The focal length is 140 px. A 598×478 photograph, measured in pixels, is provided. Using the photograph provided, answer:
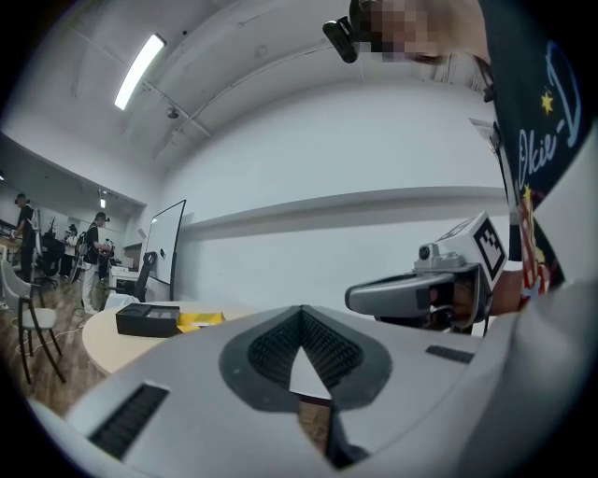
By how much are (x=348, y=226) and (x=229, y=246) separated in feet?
3.47

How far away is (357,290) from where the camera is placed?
118mm

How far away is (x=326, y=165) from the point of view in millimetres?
897

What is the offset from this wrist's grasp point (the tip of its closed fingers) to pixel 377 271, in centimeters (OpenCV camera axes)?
(46.3, 14.5, 66.5)

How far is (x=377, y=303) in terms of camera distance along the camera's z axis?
0.349 ft

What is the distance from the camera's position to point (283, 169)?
3.354 ft

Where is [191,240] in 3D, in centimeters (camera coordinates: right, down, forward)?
(-138.2, 2.5, 153.8)

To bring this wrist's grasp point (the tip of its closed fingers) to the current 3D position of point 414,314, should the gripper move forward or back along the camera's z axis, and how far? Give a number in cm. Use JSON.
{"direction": "back", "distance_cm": 2.0}

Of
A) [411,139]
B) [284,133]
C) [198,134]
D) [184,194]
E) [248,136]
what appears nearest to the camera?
[411,139]

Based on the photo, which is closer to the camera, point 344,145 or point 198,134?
point 344,145

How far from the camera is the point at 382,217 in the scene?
2.717ft

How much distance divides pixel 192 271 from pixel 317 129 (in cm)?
195.2

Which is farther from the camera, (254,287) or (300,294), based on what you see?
(254,287)

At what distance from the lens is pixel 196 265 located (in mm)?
1389

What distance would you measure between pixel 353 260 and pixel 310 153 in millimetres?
829

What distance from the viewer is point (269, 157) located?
1.12m

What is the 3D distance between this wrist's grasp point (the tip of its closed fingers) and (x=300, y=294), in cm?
86.9

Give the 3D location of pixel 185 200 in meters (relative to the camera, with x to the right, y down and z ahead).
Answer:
(-1.249, -0.419, 1.269)

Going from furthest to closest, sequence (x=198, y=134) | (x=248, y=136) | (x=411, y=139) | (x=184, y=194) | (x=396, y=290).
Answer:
(x=198, y=134) > (x=184, y=194) > (x=248, y=136) > (x=411, y=139) > (x=396, y=290)

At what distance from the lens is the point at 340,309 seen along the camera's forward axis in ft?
2.62

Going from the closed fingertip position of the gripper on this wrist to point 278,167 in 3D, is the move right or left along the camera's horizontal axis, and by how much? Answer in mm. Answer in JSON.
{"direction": "left", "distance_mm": 174}

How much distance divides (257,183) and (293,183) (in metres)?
0.34

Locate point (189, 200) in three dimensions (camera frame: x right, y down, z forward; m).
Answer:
(-1.399, -0.485, 1.487)

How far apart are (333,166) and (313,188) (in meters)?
0.21

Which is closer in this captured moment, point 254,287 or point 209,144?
point 254,287

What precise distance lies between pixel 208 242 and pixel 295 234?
3.362 ft

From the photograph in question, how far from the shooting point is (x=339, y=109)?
99.0cm
